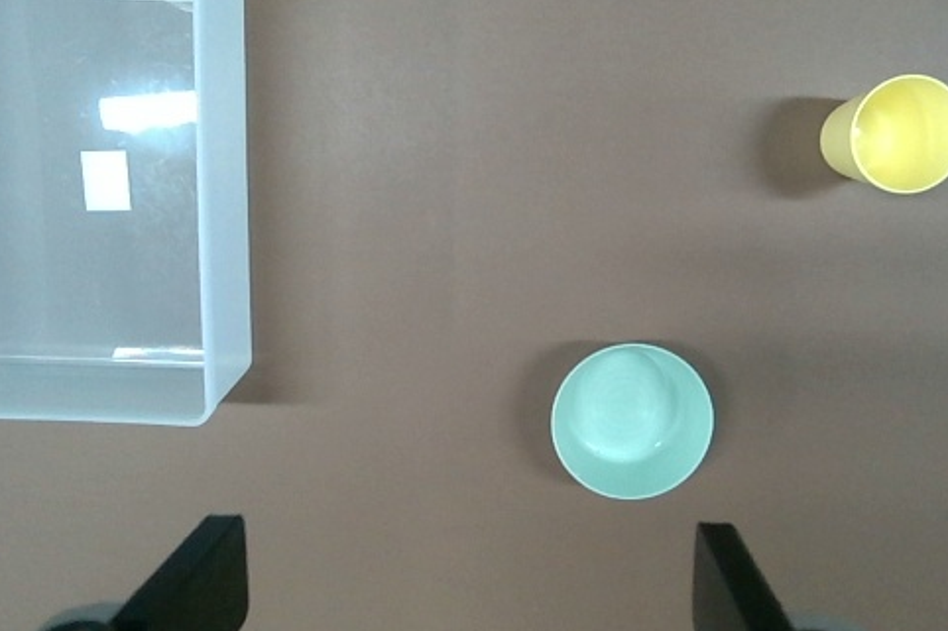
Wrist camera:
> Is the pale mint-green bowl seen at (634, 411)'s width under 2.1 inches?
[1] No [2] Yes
1
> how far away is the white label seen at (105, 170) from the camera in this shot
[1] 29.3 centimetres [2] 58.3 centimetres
2
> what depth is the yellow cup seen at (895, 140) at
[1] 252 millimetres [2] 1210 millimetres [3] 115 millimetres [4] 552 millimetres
4
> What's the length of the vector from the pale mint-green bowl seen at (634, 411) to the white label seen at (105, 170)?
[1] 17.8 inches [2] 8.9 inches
1
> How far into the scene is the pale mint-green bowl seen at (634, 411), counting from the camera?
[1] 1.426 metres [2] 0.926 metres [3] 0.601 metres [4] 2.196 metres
3
